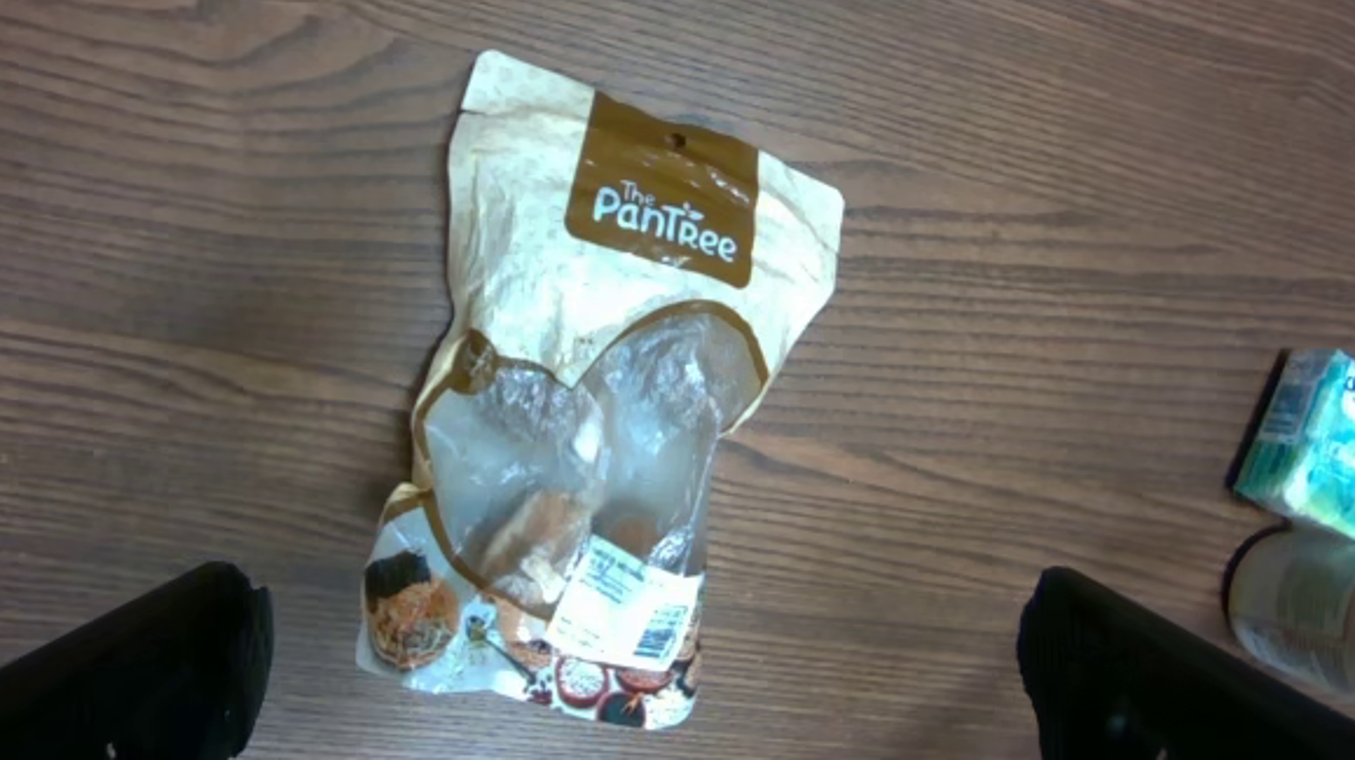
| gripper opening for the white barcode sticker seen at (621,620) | 0.045 m. |
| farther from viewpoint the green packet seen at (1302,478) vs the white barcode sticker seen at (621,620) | The green packet. |
